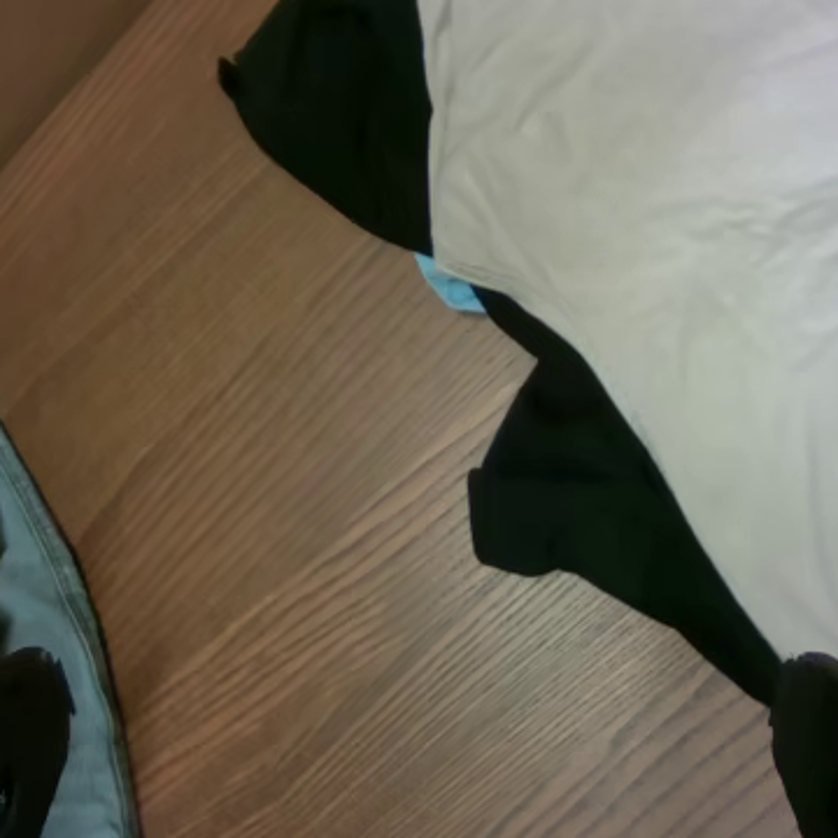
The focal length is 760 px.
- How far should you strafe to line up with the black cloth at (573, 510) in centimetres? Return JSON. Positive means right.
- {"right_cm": 6.9}
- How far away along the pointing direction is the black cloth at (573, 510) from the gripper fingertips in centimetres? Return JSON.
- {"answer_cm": 22.5}
